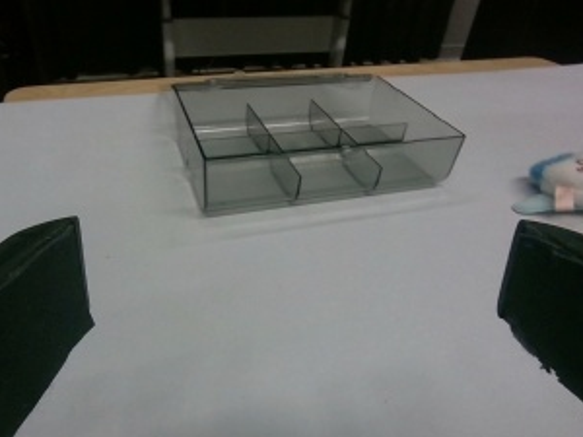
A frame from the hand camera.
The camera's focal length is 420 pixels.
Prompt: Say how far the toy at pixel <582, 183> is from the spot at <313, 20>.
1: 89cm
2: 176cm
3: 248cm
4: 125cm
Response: 2: 176cm

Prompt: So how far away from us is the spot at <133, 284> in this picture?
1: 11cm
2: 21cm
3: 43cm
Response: 2: 21cm

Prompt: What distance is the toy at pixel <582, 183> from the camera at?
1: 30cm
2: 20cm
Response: 1: 30cm

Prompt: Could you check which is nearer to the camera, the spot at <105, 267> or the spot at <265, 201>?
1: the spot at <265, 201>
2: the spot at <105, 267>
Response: 2: the spot at <105, 267>

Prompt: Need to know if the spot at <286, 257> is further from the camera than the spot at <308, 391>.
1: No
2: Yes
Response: 2: Yes

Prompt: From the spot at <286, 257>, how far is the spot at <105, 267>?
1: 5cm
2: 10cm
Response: 2: 10cm

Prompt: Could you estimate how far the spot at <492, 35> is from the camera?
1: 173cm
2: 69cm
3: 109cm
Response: 1: 173cm

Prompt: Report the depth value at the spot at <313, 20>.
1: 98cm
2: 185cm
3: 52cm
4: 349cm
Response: 2: 185cm

